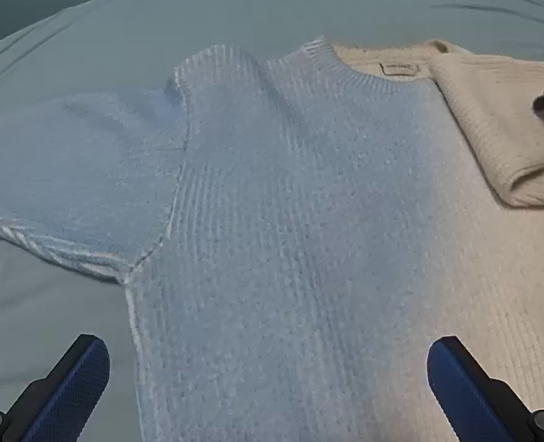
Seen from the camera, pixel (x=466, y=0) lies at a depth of 0.58 meters.
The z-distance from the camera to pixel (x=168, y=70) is 0.47 meters.
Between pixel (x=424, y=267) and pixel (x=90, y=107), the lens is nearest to pixel (x=424, y=267).
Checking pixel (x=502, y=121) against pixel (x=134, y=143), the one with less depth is pixel (x=502, y=121).
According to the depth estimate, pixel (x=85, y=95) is 0.45 meters from the camera.
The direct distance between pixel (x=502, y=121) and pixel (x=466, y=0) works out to 0.43 meters.
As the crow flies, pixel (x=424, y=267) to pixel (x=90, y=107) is 0.43 meters.
